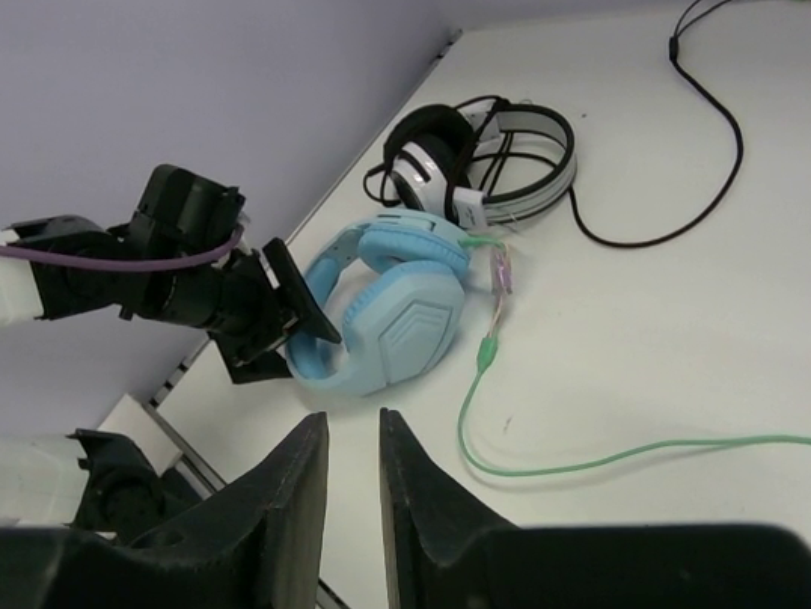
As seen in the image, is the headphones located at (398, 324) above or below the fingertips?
above

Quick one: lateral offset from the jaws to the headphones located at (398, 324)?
right: 2.7 cm

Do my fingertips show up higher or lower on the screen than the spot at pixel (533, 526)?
higher

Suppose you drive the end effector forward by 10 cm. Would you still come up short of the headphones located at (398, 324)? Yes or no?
yes

